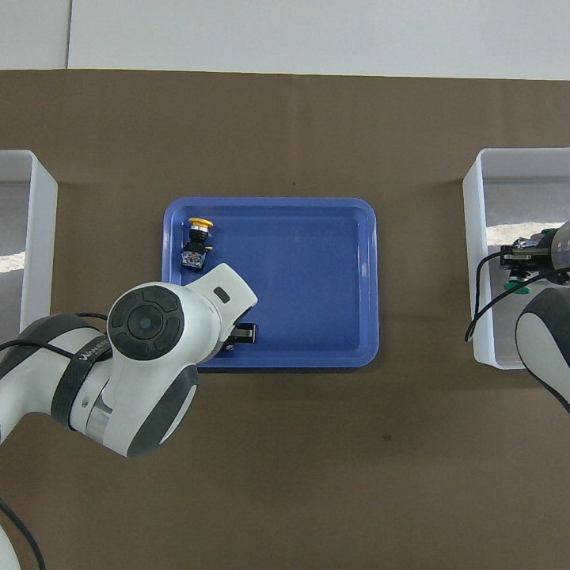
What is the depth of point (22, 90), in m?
0.926
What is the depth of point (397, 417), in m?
0.855
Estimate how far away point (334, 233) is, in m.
0.891
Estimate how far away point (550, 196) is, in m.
0.897
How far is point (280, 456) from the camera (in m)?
0.847
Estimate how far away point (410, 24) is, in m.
0.949
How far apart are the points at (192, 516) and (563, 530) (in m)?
0.568
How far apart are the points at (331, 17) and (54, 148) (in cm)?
52.8
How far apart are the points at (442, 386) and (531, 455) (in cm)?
17.3
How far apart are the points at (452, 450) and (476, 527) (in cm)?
11.9
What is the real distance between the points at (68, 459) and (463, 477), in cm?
61.2
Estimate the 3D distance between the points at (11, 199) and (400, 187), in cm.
64.1
